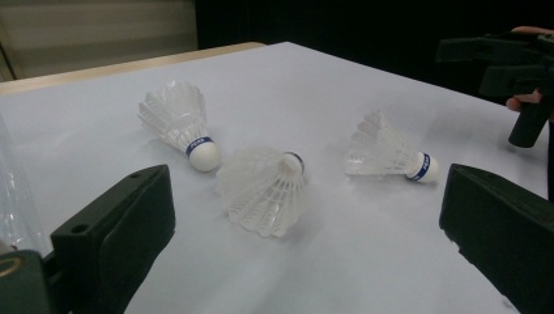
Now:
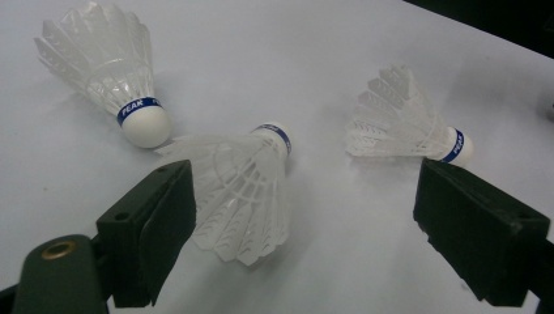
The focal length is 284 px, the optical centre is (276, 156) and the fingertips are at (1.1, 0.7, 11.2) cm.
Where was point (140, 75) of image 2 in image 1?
[201, 122]
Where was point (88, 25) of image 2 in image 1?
[172, 94]
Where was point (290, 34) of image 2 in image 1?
[300, 98]
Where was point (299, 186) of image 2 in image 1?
[312, 195]
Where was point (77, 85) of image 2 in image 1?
[161, 131]
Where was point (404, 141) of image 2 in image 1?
[386, 163]
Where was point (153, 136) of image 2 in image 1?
[209, 163]
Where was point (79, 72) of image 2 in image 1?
[164, 122]
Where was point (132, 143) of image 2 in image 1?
[195, 168]
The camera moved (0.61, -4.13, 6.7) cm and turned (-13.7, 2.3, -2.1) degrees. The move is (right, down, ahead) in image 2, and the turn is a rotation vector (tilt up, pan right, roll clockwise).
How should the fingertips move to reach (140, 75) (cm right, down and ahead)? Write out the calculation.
Same point in image 1: (201, 122)
Lens distortion: small
With the camera's turn undone = (201, 122) rotated by (13.7, -2.3, 2.1) degrees = (186, 46)
Disparity in x = 186 - 140 = 46 px
Pixels from centre = 186 - 276 = -90 px
Depth = (focal length * move right - pixels from centre * move ahead) / disparity = (284 * 0.61 - (-90) * 6.7) / 46 = (173.24 - (-603)) / 46 = 776.24 / 46 = 16.9 cm
Right of the camera = (x - centre x) * depth / focal length = (140 - 276) * 16.9 / 284 = -8.1 cm
Down from the camera = (y - centre y) * depth / focal length = (75 - 156) * 16.9 / 284 = -4.8 cm
Offset = (right, down, depth) - fingertips = (-8.1, -4.8, 16.9) - (1.1, 0.7, 11.2) = (-9.2, -5.5, 5.7) cm
Between the fingers? no
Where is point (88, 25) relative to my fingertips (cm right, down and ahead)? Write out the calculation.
Same point in image 1: (172, 94)
Lens distortion: small
With the camera's turn undone = (172, 94) rotated by (13.7, -2.3, 2.1) degrees = (153, 11)
Disparity in x = 153 - 88 = 65 px
Pixels from centre = 153 - 276 = -123 px
Depth = (focal length * move right - pixels from centre * move ahead) / disparity = (284 * 0.61 - (-123) * 6.7) / 65 = (173.24 - (-824.1)) / 65 = 997.34 / 65 = 15.3 cm
Right of the camera: about -10.3 cm
Down from the camera: about -7.1 cm
Offset = (right, down, depth) - fingertips = (-10.3, -7.1, 15.3) - (1.1, 0.7, 11.2) = (-11.4, -7.8, 4.1) cm
Between the fingers? no
